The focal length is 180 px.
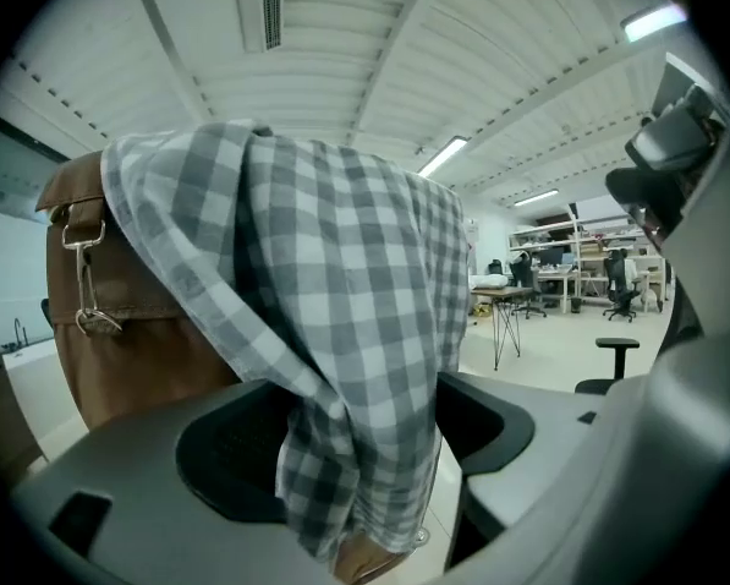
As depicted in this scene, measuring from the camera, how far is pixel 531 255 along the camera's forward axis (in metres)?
4.275

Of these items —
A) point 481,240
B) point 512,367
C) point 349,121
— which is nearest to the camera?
point 512,367

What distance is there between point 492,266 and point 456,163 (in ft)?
9.026

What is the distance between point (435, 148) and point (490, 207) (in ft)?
10.197

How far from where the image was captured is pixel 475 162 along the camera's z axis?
2799 millimetres

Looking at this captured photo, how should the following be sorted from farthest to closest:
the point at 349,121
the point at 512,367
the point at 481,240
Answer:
the point at 481,240, the point at 349,121, the point at 512,367

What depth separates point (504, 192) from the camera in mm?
4090

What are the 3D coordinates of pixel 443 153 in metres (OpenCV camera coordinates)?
(1.093, -1.920, 2.060)

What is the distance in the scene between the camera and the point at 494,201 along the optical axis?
4.448 m

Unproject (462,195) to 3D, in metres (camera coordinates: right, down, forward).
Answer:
(2.527, -2.488, 4.063)

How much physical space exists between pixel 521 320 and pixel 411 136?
3.718 metres

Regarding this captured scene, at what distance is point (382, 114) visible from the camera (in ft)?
5.681

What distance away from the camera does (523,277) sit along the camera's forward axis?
289.3 cm

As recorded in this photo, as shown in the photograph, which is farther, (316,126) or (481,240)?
(481,240)

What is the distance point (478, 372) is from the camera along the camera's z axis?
5.382ft

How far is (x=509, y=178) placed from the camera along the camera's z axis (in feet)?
9.928

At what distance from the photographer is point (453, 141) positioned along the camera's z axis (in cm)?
177.0

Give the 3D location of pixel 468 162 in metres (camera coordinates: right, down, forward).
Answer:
(2.022, -2.506, 2.814)

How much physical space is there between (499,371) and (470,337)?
970 mm

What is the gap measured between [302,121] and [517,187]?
5.353 metres

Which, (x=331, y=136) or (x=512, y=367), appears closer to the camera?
(x=512, y=367)

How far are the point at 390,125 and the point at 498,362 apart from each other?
325.8cm
